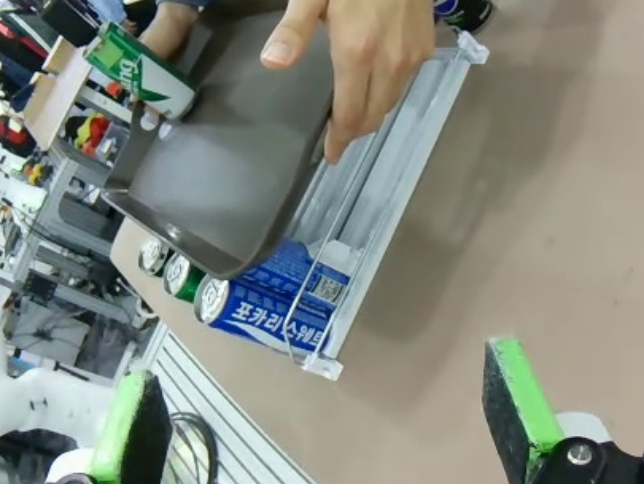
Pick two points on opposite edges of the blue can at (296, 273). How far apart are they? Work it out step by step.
Actual span ≈ 4.9 cm
Edge pixels: (287, 297), (306, 248)
Span in pixels = √((306 − 287)² + (297 − 248)²) = 53 px
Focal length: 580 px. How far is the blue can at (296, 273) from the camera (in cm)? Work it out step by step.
Distance = focal length × actual span / span in pixels = 580 × 4.9 / 53 = 53.6 cm
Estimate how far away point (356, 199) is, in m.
0.635
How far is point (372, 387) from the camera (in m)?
0.520
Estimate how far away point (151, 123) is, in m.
0.670
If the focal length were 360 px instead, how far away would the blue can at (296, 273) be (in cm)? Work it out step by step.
Distance = focal length × actual span / span in pixels = 360 × 4.9 / 53 = 33.3 cm
